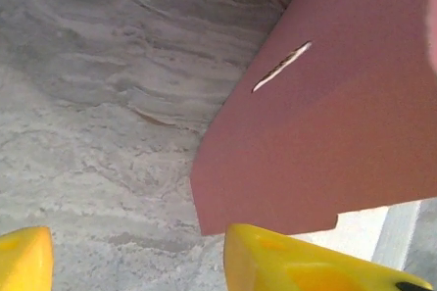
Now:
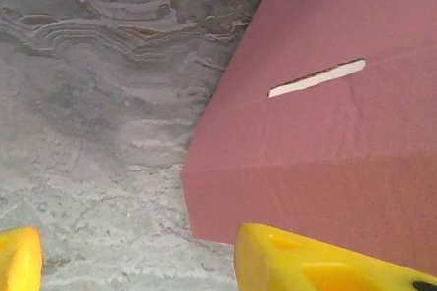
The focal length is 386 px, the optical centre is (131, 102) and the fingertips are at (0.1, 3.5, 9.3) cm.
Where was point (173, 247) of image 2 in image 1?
[95, 185]
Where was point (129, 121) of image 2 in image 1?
[60, 53]
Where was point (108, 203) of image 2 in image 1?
[30, 136]
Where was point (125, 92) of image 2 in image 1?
[58, 22]
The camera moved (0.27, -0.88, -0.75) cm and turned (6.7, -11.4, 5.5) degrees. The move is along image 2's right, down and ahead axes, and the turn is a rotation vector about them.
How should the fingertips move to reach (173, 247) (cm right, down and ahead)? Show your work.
In image 1: (95, 185)
Lens distortion: small, but there's too little parallax to triangulate reliably
Depth by eye: about 16.9 cm
Right of the camera = (x - centre x) * depth / focal length = (173 - 131) * 16.9 / 386 = 1.8 cm
Down from the camera = (y - centre y) * depth / focal length = (247 - 102) * 16.9 / 386 = 6.3 cm
From the fingertips = (right, down, depth) - fingertips = (1.8, 6.3, 16.9) - (0.1, 3.5, 9.3) = (1.7, 2.8, 7.6) cm
Between the fingers? no
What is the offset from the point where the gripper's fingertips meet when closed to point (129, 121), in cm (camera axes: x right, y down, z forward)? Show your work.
In image 1: (60, 53)
Lens distortion: small
With the camera's turn undone = (60, 53) rotated by (-6.7, 11.4, -5.5) degrees = (136, 102)
Disparity in y = 102 - 121 = -19 px
Pixels from centre = 102 - 102 = 0 px
Depth = (focal length * move down - pixels from centre * move ahead) / disparity = (386 * (-0.88) - 0 * (-0.75)) / (-19) = (-339.68 - 0) / (-19) = -339.68 / (-19) = 17.9 cm
Right of the camera = (x - centre x) * depth / focal length = (129 - 131) * 17.9 / 386 = -0.1 cm
Down from the camera = (y - centre y) * depth / focal length = (121 - 102) * 17.9 / 386 = 0.9 cm
From the fingertips = (right, down, depth) - fingertips = (-0.1, 0.9, 17.9) - (0.1, 3.5, 9.3) = (-0.2, -2.6, 8.6) cm
Between the fingers? no
